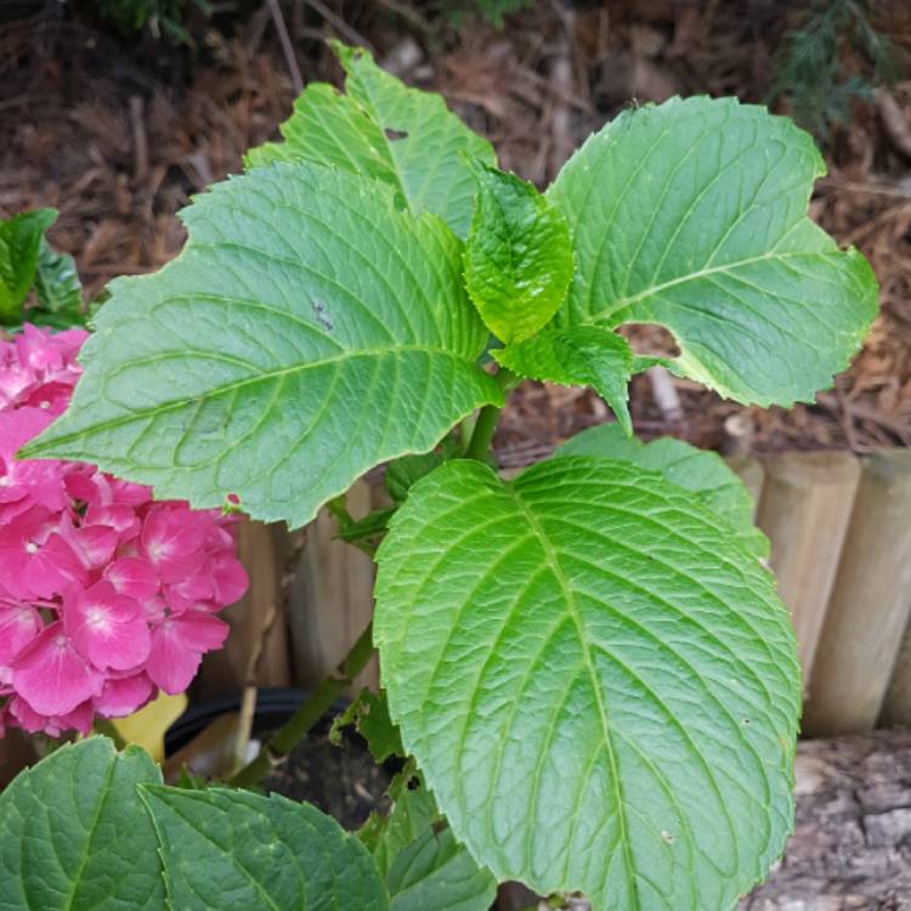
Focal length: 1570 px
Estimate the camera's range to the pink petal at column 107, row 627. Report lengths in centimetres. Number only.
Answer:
51.9
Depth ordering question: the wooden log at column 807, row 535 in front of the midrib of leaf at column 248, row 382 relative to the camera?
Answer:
No
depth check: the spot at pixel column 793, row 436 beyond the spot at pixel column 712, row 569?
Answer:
Yes
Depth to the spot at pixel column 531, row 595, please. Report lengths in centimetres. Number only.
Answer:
48.2
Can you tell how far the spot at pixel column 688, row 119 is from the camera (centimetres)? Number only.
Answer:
55.5
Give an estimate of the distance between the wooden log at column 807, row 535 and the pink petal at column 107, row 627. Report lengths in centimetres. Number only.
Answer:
47.1
